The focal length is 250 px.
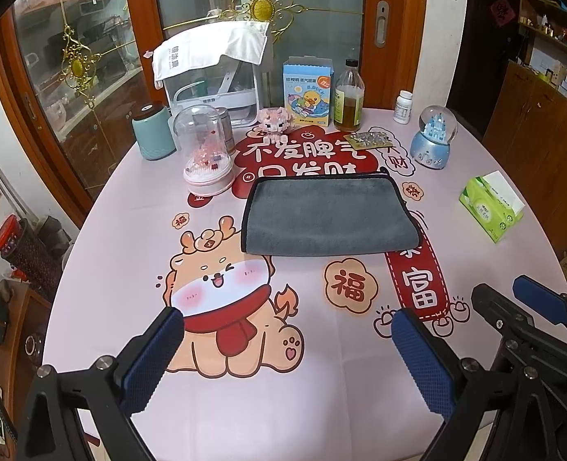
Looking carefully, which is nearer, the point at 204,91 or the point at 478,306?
the point at 478,306

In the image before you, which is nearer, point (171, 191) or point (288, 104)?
point (171, 191)

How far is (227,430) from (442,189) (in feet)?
1.984

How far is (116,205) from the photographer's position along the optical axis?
497mm

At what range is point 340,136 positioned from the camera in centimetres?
61.7

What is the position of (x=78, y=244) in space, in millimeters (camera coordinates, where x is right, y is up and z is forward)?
(-463, -28, 429)

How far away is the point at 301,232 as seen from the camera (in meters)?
0.402

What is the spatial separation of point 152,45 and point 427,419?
105.3cm

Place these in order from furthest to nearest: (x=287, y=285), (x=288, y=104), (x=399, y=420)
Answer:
(x=288, y=104), (x=287, y=285), (x=399, y=420)

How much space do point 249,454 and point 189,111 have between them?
0.542 m

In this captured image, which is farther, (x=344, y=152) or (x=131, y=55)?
(x=131, y=55)

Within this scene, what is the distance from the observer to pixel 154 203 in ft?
1.604

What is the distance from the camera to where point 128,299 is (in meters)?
0.351

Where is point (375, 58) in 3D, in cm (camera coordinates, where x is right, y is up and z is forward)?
(28.8, 54.6, 62.5)

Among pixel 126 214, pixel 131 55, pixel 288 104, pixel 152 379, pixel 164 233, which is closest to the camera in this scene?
pixel 152 379

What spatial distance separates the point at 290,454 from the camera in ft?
0.702

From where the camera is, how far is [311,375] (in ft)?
0.924

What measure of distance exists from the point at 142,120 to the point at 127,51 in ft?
5.336

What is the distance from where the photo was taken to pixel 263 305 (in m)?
0.346

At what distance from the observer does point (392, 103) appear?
73.3 centimetres

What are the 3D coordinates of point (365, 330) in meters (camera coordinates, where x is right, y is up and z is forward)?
(0.112, -0.137, 0.314)

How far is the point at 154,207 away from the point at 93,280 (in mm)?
200

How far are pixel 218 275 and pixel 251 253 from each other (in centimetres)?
6.2
